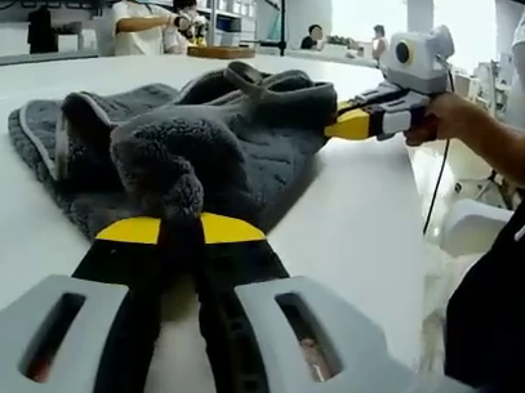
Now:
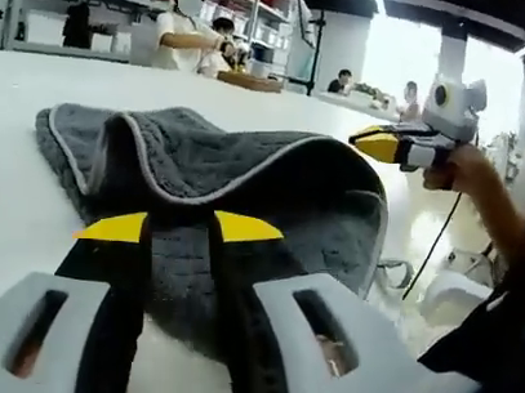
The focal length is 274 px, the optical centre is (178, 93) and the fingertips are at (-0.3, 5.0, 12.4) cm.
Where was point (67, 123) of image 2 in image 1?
[38, 119]
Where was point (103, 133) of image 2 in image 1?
[62, 115]
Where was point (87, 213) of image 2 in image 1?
[62, 199]
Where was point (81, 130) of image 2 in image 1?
[51, 123]
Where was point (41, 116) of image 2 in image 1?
[12, 118]
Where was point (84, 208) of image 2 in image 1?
[59, 195]
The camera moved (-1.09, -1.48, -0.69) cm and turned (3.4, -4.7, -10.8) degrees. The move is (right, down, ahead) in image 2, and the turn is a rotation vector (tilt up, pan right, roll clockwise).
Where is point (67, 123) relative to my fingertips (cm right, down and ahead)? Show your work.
In image 1: (38, 119)
Lens distortion: too large to triangulate
Depth ≈ 27.8 cm
Right of the camera ≈ -11.9 cm
Down from the camera ≈ 3.1 cm
Offset = (right, down, depth) - fingertips = (-11.9, 3.1, 27.8) - (-0.3, 5.0, 12.4) = (-11.6, -1.9, 15.4) cm
Between the fingers? no
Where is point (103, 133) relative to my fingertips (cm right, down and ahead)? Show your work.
In image 1: (62, 115)
Lens distortion: small
Without the rotation = (62, 115) rotated by (-3.4, 4.7, 10.8) degrees = (84, 111)
Parallax in y = 111 - 133 = -22 px
Pixels from centre = 111 - 93 = 18 px
Depth = (focal length × move down - pixels from centre × move ahead) / parallax = (274 × (-1.48) - 18 × (-0.69)) / (-22) = (-405.52 - (-12.42)) / (-22) = -393.1 / (-22) = 17.9 cm
Right of the camera = (x - centre x) × depth / focal length = (103 - 178) × 17.9 / 274 = -4.9 cm
Down from the camera = (y - centre y) × depth / focal length = (133 - 93) × 17.9 / 274 = 2.6 cm
Offset = (right, down, depth) - fingertips = (-4.9, 2.6, 17.9) - (-0.3, 5.0, 12.4) = (-4.6, -2.4, 5.5) cm
Between the fingers? no
